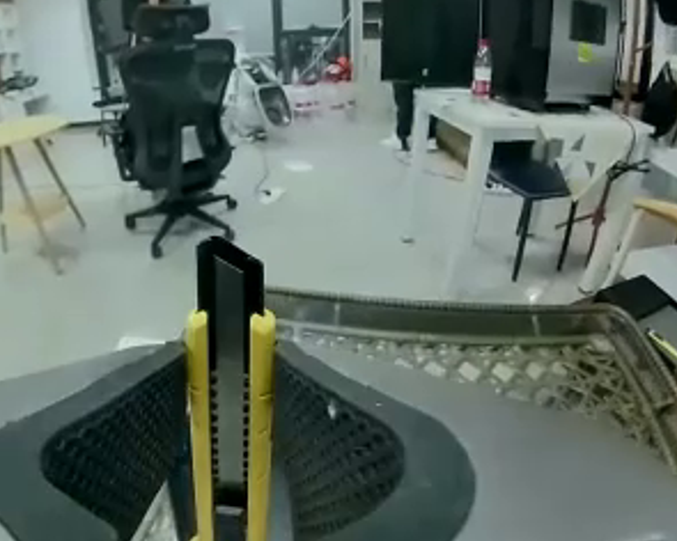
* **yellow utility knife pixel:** (226,372)
